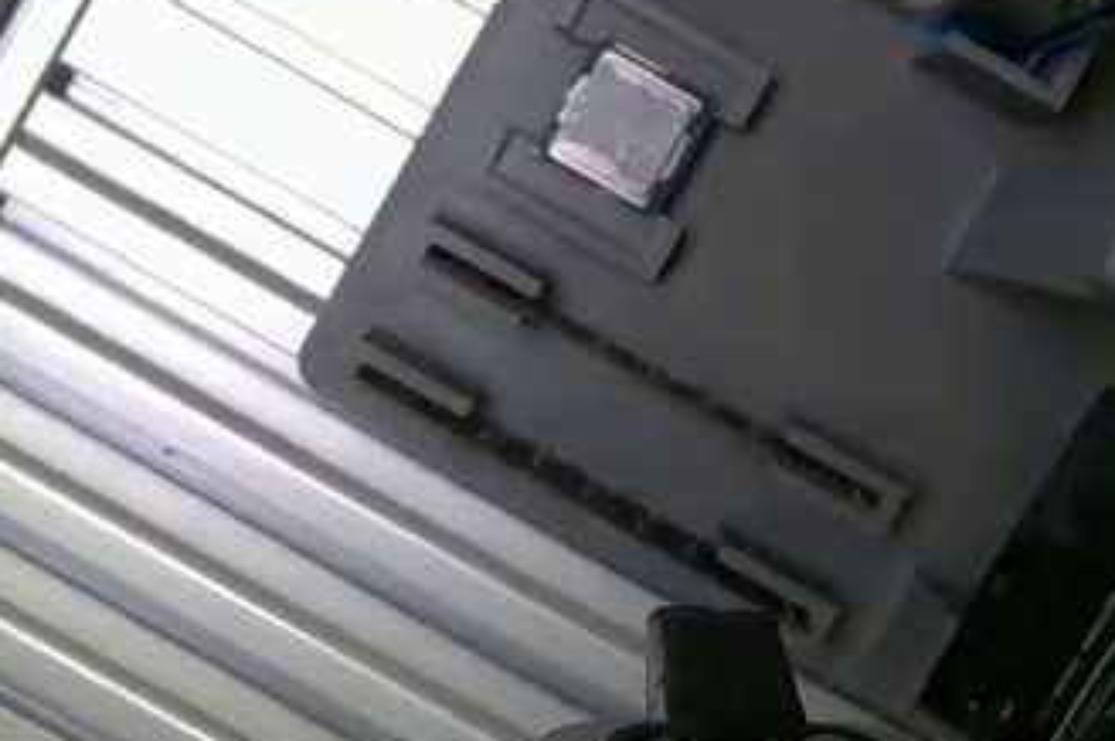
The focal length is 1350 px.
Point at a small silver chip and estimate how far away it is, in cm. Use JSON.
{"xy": [627, 120], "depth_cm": 35.6}
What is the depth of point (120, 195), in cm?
37.4
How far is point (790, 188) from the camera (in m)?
0.37
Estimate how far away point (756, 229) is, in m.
0.37
